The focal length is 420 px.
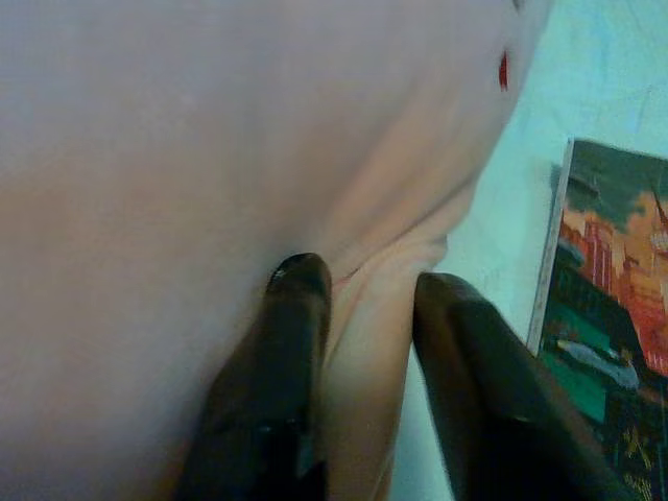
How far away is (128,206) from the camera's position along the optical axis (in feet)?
0.233

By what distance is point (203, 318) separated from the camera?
7.8 cm

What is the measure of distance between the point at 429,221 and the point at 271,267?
5.5 centimetres

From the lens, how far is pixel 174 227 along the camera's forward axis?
7.7cm

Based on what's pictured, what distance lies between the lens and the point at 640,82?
26.7cm

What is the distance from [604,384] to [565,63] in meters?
0.217

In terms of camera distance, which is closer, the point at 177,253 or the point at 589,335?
the point at 177,253

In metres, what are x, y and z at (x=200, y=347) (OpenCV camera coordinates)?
(-0.023, 0.017, 0.075)

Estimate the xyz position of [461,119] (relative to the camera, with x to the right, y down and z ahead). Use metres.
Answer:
(0.039, -0.039, 0.128)

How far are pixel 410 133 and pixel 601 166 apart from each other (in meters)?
0.145

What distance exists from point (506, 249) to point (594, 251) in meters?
0.039

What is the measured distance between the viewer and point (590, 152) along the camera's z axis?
0.210 meters

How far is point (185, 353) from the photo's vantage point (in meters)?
0.073

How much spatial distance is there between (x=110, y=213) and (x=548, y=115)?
244 millimetres

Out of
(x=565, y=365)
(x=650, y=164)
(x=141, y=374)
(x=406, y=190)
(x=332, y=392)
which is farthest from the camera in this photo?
(x=650, y=164)

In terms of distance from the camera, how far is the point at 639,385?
0.148m

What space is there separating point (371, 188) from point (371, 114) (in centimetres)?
1.9

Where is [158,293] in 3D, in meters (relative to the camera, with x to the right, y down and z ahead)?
(-0.031, 0.008, 0.074)

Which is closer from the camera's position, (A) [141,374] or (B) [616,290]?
(A) [141,374]

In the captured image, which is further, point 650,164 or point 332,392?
point 650,164

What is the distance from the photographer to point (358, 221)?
11.1cm

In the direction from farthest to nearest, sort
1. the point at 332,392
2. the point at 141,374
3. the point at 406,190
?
the point at 406,190 > the point at 332,392 > the point at 141,374

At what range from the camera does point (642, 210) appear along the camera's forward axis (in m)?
0.193
